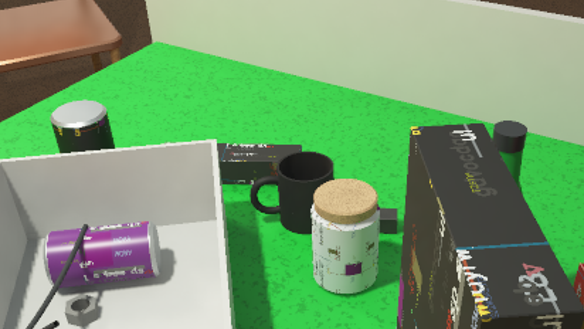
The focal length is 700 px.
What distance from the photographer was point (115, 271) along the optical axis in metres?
0.794

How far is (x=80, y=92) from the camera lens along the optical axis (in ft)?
4.164

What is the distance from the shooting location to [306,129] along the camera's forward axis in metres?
1.126

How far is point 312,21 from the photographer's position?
122.4cm

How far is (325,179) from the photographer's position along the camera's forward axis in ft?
2.824

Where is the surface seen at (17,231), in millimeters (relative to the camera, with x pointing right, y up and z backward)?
(-337, -83, -869)

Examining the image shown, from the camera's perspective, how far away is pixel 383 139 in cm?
109.1

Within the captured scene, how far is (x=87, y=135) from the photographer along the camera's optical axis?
0.947 metres

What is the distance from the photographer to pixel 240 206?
3.130 ft

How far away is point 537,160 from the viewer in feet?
3.350

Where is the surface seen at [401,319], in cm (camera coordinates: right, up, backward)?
(9.7, -13.7, -60.6)
